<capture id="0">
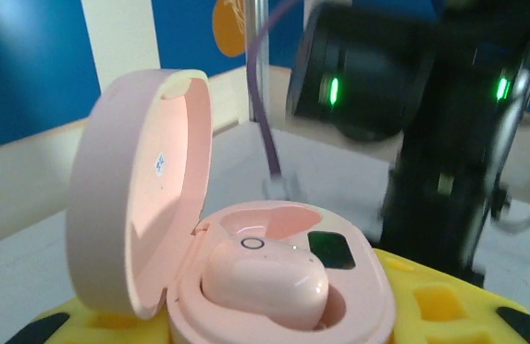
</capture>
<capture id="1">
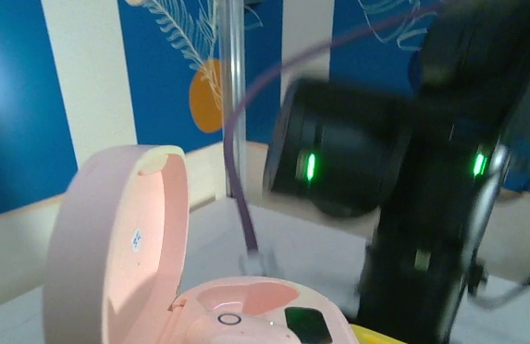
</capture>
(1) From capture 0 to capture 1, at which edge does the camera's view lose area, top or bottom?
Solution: bottom
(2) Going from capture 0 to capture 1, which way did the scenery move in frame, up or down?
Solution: down
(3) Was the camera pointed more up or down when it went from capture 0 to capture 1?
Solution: up
